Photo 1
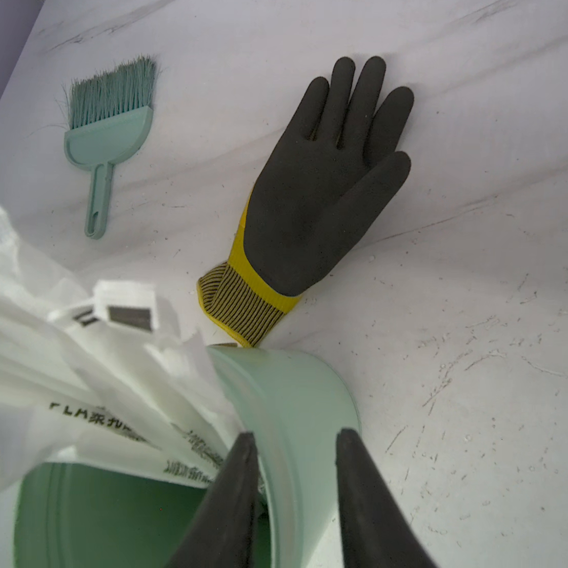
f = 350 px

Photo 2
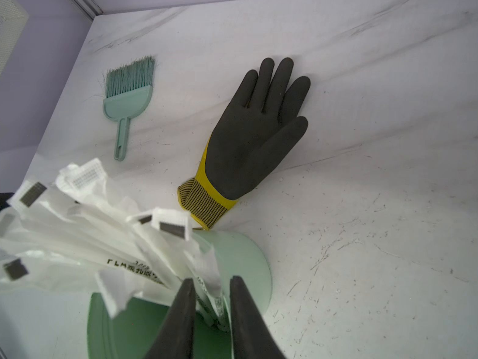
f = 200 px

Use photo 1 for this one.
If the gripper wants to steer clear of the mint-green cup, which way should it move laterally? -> right
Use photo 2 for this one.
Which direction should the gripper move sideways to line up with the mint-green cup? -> left
